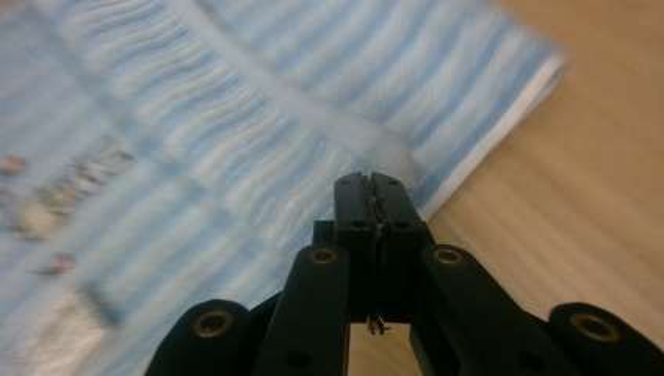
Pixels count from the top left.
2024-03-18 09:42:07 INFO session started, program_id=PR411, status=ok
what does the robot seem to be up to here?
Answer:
it looks like it's handling a piece of striped fabric, maybe to fold or move it.
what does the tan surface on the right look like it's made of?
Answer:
wood, or something wood-look
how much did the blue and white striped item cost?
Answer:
i can't tell its price from the photo.
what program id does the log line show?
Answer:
the program id in the log is PR411.
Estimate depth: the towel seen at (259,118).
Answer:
Approximately 158 mm.
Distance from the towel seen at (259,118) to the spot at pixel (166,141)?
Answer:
Straight line: 45 mm.
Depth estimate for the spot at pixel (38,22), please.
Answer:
The camera is 192 mm from the spot at pixel (38,22).
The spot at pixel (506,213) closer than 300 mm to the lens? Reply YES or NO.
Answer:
YES
